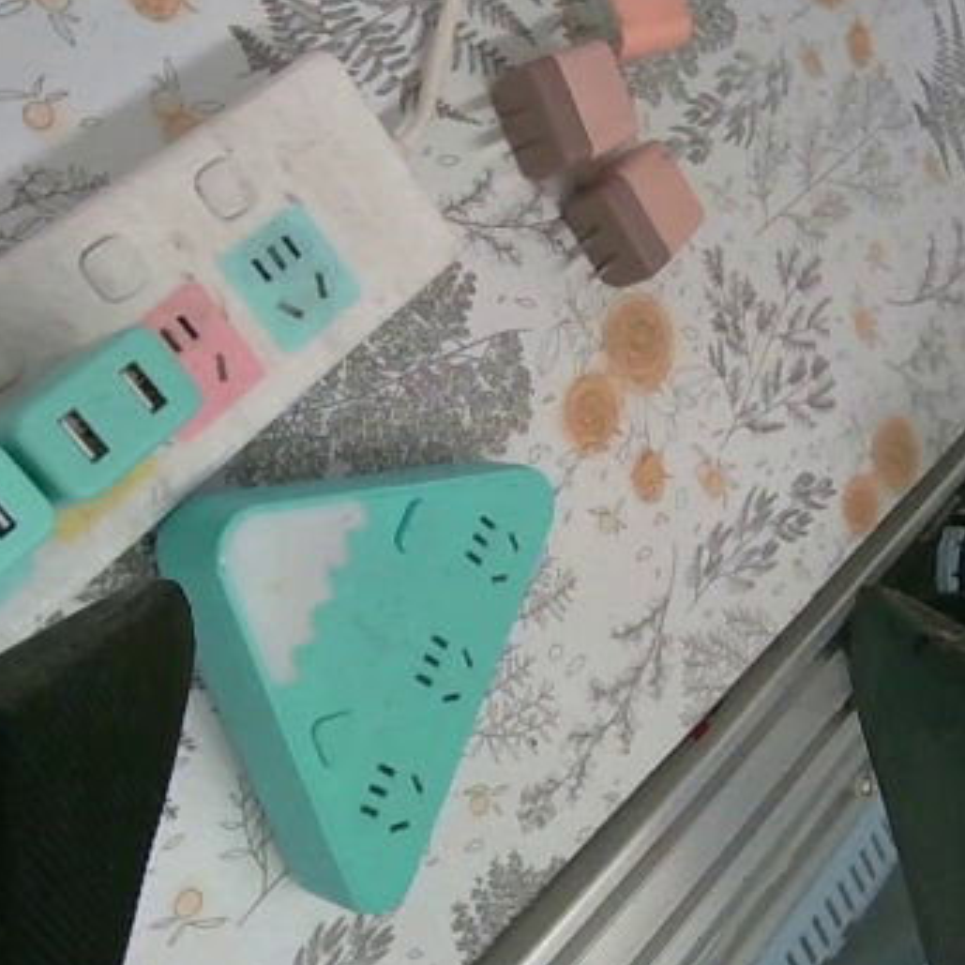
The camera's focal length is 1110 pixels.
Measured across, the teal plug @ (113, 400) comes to 3 centimetres.
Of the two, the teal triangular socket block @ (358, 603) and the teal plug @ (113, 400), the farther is the teal triangular socket block.
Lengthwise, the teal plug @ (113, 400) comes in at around 4 centimetres.
